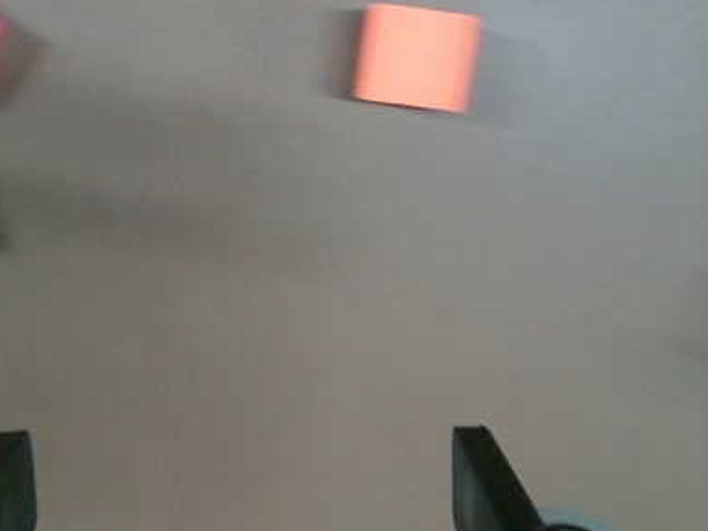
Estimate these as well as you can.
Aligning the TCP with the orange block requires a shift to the right.
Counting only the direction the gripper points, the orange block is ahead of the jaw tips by 29 centimeters.
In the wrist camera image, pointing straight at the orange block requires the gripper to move up.
